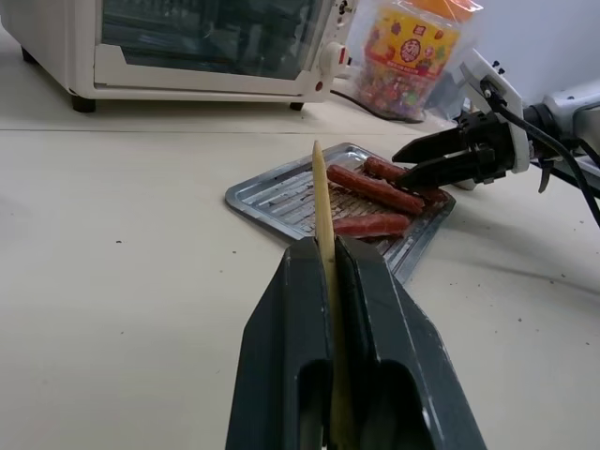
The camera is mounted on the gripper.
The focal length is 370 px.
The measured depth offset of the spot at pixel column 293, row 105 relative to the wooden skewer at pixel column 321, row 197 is 40.5 centimetres.
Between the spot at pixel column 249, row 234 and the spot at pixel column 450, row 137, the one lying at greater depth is the spot at pixel column 450, row 137.
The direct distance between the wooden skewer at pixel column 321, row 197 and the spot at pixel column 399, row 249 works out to 18.5 centimetres.
